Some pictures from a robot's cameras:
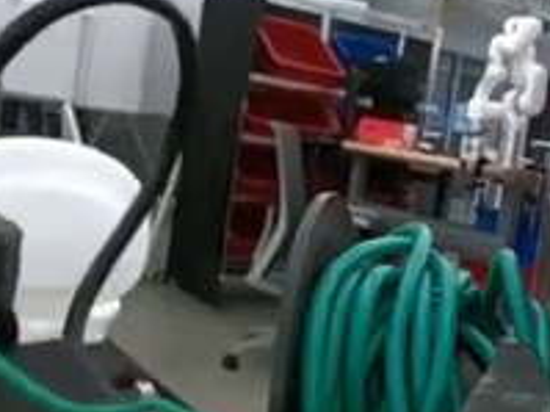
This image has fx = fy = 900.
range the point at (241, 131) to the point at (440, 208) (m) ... 1.15
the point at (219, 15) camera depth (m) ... 4.86
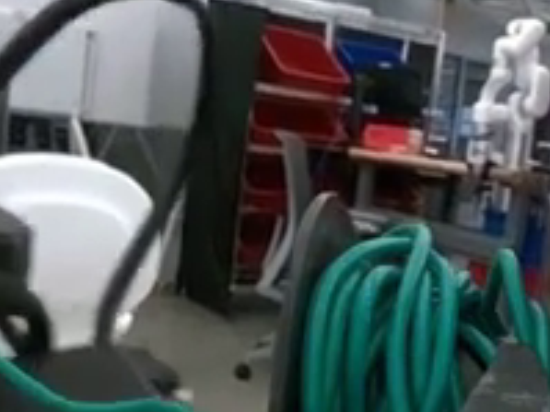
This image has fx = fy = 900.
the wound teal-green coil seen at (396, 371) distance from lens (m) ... 0.11
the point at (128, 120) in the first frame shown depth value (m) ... 5.00
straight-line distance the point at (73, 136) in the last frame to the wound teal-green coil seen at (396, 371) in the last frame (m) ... 4.79
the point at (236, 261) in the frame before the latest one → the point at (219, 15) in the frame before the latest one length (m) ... 1.28
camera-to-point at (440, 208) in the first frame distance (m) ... 3.94
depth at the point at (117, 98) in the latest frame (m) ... 4.93
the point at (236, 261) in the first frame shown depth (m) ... 4.75
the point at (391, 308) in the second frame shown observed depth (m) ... 0.12
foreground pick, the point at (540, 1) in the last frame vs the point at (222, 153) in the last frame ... point at (222, 153) in the last frame
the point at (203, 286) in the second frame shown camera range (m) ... 4.86
